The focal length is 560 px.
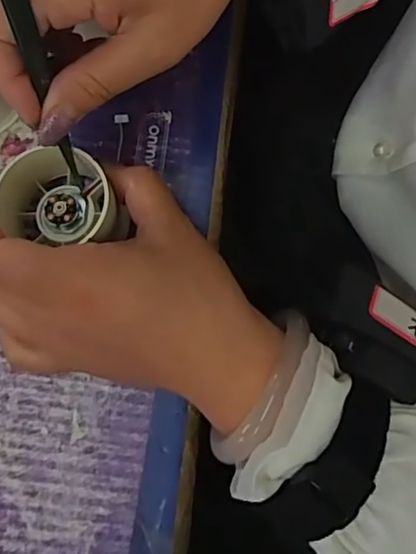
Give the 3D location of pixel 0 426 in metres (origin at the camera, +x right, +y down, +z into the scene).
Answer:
(-0.099, 0.066, 0.290)

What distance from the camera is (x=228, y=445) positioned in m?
0.254

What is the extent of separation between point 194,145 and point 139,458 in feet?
0.504

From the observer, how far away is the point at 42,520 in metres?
0.289

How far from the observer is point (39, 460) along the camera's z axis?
0.289m

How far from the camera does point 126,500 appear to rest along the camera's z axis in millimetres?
288

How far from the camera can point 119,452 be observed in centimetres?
29.0

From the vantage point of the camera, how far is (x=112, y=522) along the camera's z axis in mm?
288

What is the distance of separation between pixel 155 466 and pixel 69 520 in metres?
0.044

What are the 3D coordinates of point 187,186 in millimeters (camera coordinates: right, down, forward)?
(-11, -50, 294)

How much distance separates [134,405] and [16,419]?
56 mm

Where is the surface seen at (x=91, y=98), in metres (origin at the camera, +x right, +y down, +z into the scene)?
(-0.046, -0.070, 0.209)

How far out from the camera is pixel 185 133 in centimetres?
29.3

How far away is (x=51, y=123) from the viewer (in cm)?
21.1

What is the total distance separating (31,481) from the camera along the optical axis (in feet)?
0.950
